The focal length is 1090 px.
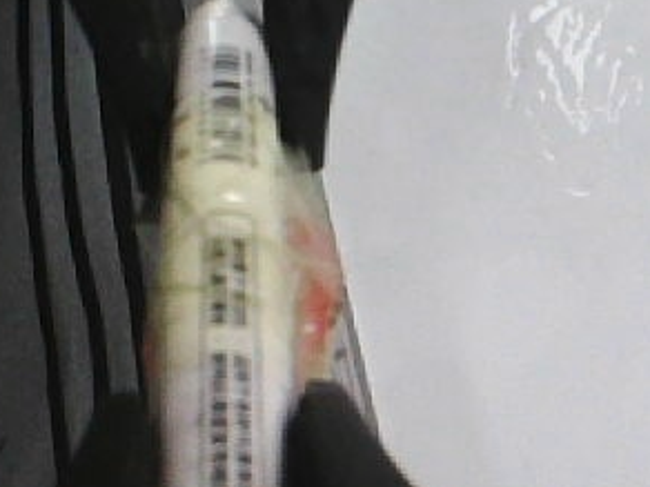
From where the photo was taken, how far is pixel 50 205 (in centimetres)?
56.5

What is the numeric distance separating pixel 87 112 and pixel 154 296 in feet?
1.482

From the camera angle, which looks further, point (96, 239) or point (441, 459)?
point (96, 239)

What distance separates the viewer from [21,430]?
0.556 m

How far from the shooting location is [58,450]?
525mm

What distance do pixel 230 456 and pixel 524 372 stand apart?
0.250m

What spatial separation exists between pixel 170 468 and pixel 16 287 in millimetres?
505

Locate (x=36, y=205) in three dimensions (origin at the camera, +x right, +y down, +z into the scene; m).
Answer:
(-0.156, -0.020, 0.579)

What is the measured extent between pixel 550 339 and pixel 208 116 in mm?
228

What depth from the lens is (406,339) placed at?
1.167 ft

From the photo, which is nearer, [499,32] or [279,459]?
[279,459]

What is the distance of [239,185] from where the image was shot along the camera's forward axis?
125mm

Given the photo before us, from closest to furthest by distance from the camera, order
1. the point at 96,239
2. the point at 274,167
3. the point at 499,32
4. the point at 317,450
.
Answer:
the point at 317,450 → the point at 274,167 → the point at 499,32 → the point at 96,239

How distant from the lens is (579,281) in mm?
344

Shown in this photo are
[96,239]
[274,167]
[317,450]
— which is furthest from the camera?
[96,239]

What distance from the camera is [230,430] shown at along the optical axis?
103 millimetres

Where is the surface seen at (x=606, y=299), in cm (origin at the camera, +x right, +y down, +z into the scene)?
(8.4, 1.6, 34.0)

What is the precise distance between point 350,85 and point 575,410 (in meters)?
0.137

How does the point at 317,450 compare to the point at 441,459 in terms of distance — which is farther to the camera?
the point at 441,459

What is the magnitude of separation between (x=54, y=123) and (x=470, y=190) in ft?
0.959

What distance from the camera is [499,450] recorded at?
0.335 m

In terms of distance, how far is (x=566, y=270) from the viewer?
13.63 inches

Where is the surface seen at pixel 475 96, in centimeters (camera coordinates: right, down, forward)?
(5.1, -5.0, 37.5)
